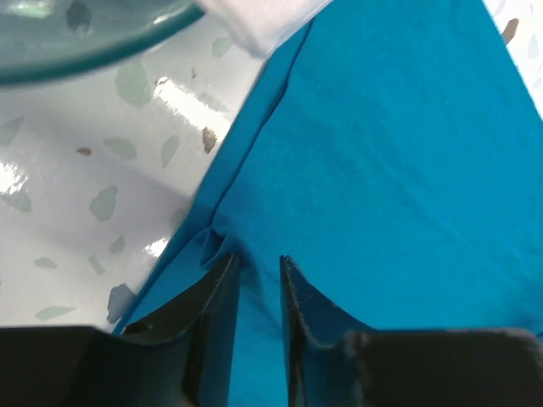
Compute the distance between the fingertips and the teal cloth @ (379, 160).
107 mm
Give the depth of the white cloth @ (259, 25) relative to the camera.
70 mm
